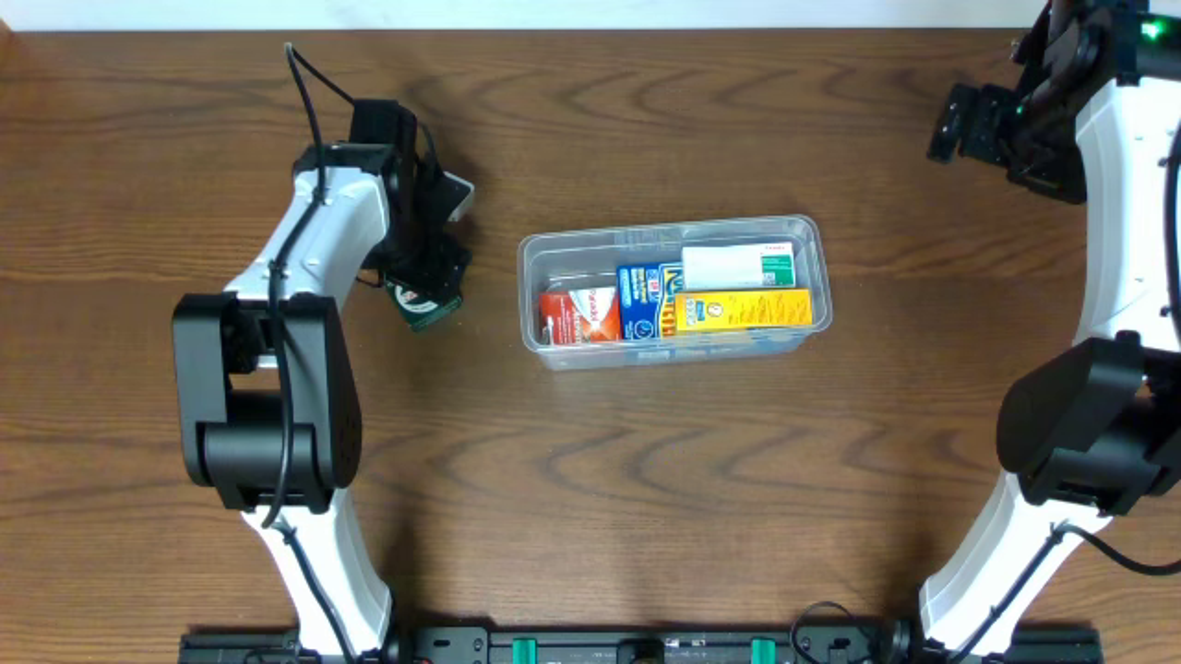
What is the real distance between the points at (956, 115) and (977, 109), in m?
0.023
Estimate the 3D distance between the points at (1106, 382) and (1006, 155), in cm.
30.8
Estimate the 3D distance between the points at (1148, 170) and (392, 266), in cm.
62.1
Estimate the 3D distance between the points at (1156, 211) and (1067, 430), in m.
0.138
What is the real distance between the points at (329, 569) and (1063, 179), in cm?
66.0
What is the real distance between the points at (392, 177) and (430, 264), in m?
0.172
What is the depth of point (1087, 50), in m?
0.544
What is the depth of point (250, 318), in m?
0.521
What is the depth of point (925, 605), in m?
0.687
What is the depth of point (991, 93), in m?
0.715
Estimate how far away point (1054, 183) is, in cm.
70.8
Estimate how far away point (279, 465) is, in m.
0.511
